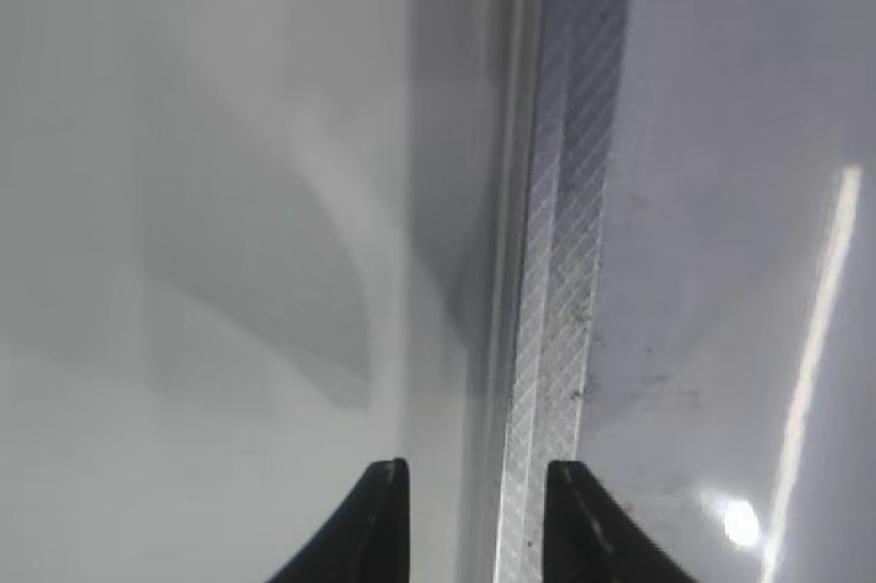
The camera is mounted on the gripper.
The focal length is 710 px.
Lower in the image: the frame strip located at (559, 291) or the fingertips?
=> the fingertips
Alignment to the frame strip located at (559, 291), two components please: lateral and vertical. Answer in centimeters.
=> right by 1.4, then up by 3.5
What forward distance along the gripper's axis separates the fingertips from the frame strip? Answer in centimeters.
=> 2.4
